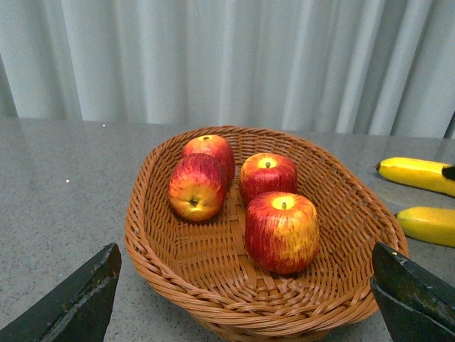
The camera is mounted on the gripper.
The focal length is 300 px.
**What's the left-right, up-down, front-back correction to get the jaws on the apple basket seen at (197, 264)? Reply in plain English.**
It needs 0.025 metres left, 0.139 metres down and 0.131 metres forward.

